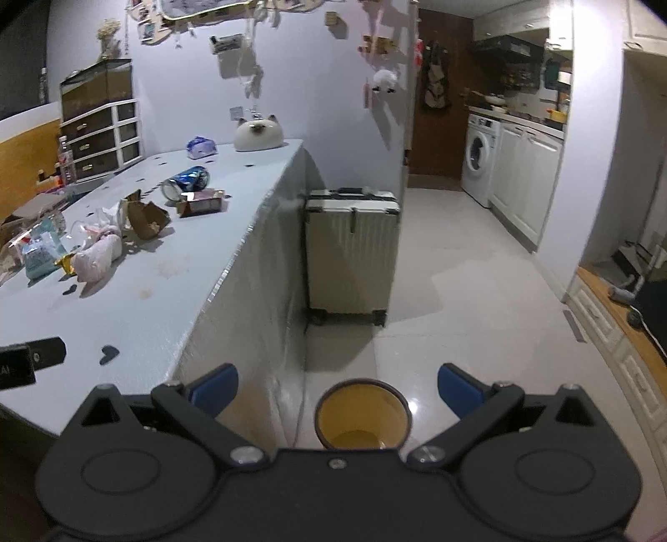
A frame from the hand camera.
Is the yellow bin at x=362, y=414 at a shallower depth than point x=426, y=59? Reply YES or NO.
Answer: YES
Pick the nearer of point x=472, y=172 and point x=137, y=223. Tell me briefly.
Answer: Out of point x=472, y=172 and point x=137, y=223, closest to the camera is point x=137, y=223.
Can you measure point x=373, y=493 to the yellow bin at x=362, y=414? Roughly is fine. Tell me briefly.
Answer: The real-world distance between point x=373, y=493 and the yellow bin at x=362, y=414 is approximately 3 feet.
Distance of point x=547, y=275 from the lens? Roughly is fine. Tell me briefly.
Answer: Point x=547, y=275 has a depth from the camera of 5 feet.
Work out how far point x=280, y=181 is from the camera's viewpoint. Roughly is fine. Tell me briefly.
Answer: The distance from the camera to point x=280, y=181 is 2 feet.
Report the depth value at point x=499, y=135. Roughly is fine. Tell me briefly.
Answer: The depth of point x=499, y=135 is 7 feet.
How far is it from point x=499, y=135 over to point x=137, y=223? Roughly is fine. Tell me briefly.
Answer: Measured point to point, point x=499, y=135 and point x=137, y=223 are 9 feet apart.
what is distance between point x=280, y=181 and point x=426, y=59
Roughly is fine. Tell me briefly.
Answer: The distance of point x=280, y=181 from point x=426, y=59 is about 9 feet.
